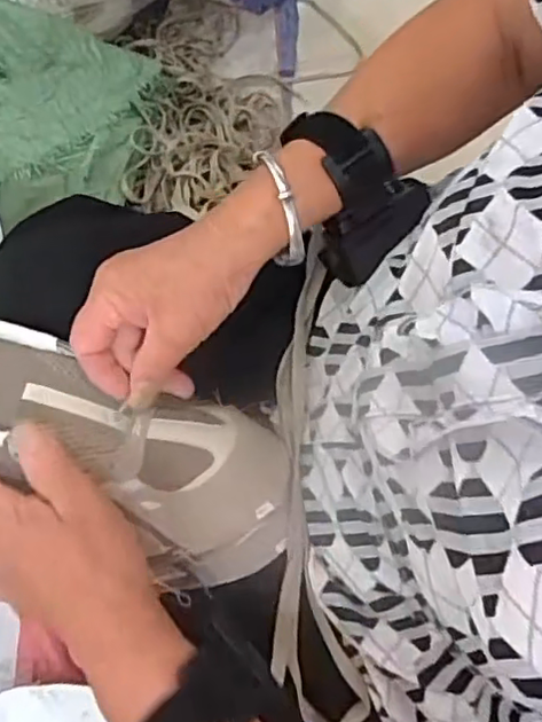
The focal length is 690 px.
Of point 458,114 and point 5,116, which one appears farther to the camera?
point 5,116

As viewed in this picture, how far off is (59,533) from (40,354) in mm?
125

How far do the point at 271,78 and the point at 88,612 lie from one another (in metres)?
0.82

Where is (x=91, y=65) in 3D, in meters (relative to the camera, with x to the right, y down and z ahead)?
(-0.221, -0.363, 0.794)

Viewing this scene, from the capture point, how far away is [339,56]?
97.3cm

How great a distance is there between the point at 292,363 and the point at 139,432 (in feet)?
0.36

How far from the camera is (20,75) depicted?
2.598ft

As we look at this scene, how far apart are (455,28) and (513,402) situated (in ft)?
0.74

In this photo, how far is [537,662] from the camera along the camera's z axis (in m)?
0.24

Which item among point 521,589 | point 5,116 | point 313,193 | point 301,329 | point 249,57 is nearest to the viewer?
point 521,589

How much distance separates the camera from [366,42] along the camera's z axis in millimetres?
1079

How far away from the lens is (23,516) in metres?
0.33

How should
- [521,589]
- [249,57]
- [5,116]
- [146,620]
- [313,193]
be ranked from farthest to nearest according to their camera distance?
[249,57], [5,116], [313,193], [146,620], [521,589]

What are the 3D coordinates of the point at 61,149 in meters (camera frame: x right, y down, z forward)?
(-0.251, -0.253, 0.778)

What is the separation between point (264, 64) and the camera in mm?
960

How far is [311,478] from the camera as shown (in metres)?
0.41

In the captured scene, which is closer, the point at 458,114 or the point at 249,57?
the point at 458,114

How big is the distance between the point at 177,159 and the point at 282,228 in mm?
505

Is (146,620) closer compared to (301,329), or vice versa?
(146,620)

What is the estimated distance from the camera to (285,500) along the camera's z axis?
0.39 metres

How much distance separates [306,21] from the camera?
99.2 centimetres

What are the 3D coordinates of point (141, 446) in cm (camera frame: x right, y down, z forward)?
(-7.6, 4.7, 39.7)

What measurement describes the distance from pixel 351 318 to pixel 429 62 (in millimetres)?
147
